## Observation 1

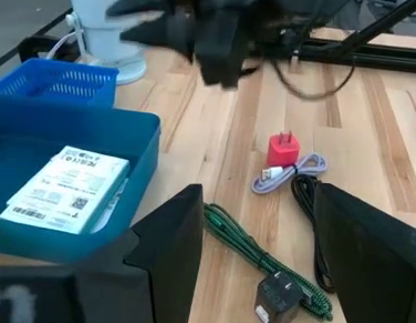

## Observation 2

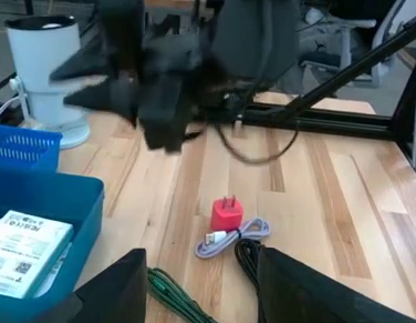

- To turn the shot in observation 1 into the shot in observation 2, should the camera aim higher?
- Yes.
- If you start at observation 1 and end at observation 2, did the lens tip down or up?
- Up.
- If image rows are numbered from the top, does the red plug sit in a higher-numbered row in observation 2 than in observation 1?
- Yes.
